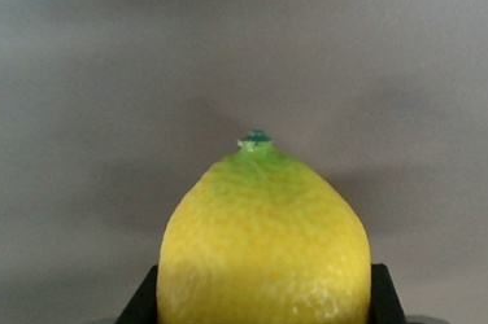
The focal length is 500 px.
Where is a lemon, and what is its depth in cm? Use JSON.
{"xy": [264, 284], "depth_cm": 11.8}
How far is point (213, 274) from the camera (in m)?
0.121
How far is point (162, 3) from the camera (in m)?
0.173
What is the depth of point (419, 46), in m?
0.176
